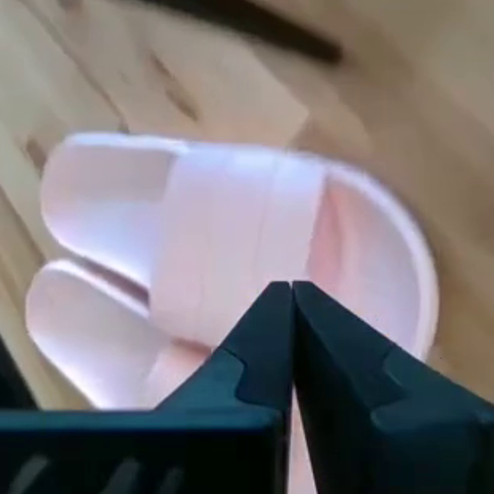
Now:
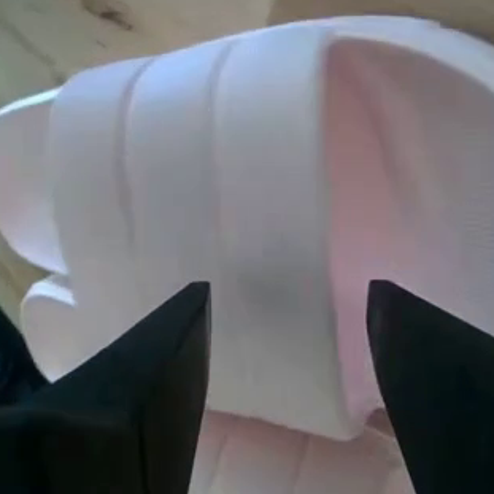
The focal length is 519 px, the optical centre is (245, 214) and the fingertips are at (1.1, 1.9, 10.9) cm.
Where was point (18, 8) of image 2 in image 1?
[107, 73]
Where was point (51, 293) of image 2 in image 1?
[72, 269]
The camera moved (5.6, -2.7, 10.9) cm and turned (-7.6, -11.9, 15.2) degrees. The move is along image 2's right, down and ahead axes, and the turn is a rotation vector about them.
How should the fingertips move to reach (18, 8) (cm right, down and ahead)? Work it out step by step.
In image 1: (107, 73)
Lens distortion: small
Without the rotation = (107, 73) rotated by (7.6, 11.9, -15.2) degrees = (173, 32)
Disparity in x = 173 - 18 = 155 px
Pixels from centre = 173 - 245 = -72 px
Depth = (focal length * move right - pixels from centre * move ahead) / disparity = (519 * 5.6 - (-72) * 10.9) / 155 = (2906.4 - (-784.8)) / 155 = 3691.2 / 155 = 23.8 cm
Right of the camera ≈ -10.6 cm
Down from the camera ≈ -9.6 cm
From the fingertips = (right, down, depth) - fingertips = (-10.6, -9.6, 23.8) - (1.1, 1.9, 10.9) = (-11.7, -11.5, 12.9) cm
Between the fingers? no
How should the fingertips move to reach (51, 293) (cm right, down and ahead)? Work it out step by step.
In image 1: (72, 269)
Lens distortion: small
Without the rotation = (72, 269) rotated by (7.6, 11.9, -15.2) degrees = (196, 227)
Disparity in x = 196 - 51 = 145 px
Pixels from centre = 196 - 245 = -49 px
Depth = (focal length * move right - pixels from centre * move ahead) / disparity = (519 * 5.6 - (-49) * 10.9) / 145 = (2906.4 - (-534.1)) / 145 = 3440.5 / 145 = 23.7 cm
Right of the camera = (x - centre x) * depth / focal length = (51 - 245) * 23.7 / 519 = -8.9 cm
Down from the camera = (y - centre y) * depth / focal length = (293 - 214) * 23.7 / 519 = 3.6 cm
From the fingertips = (right, down, depth) - fingertips = (-8.9, 3.6, 23.7) - (1.1, 1.9, 10.9) = (-10.0, 1.7, 12.8) cm
Between the fingers? no
